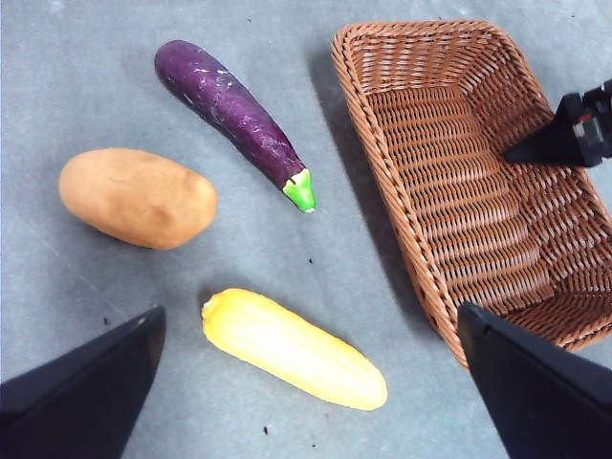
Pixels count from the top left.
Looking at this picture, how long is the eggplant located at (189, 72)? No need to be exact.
Around 6 inches long.
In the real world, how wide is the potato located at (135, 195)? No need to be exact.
About 2 inches, judging by the image.
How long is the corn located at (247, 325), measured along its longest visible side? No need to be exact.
Best guess, 5 inches.
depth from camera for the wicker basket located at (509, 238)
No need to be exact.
The depth is 16 inches.
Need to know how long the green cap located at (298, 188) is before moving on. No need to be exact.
1 inch.
